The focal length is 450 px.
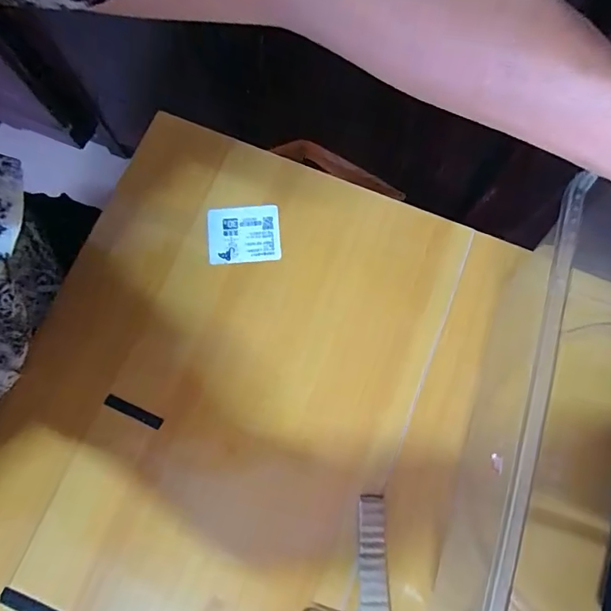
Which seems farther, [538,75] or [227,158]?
[227,158]

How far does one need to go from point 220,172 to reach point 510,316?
0.28m

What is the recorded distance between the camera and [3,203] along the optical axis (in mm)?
206

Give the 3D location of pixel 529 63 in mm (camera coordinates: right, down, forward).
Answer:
(92, -100, 185)

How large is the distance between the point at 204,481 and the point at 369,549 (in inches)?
5.12

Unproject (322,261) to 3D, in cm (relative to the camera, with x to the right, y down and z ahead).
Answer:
(1.5, -3.8, 39.2)

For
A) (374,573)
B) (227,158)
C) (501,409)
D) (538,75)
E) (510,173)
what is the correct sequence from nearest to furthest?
(538,75), (374,573), (501,409), (227,158), (510,173)

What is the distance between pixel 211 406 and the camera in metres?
0.37

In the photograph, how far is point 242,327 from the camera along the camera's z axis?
1.287 ft

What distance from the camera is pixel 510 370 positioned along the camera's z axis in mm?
357

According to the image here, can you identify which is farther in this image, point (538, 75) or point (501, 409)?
point (501, 409)

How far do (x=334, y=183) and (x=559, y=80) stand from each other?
22.3cm

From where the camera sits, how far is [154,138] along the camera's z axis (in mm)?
407

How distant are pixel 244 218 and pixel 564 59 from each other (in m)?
0.26

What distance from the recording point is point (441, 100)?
0.22 metres

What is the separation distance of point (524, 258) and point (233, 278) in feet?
0.81

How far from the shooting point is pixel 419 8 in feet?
0.61

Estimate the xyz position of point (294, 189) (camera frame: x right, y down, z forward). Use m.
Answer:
(-0.010, -0.100, 0.395)

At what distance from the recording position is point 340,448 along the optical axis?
34.9 centimetres

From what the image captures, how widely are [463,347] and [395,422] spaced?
0.292 feet

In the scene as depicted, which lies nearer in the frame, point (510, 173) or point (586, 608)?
point (586, 608)

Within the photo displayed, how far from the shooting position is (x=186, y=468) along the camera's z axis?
34.1 centimetres

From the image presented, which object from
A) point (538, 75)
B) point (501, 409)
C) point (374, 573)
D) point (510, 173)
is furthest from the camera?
point (510, 173)
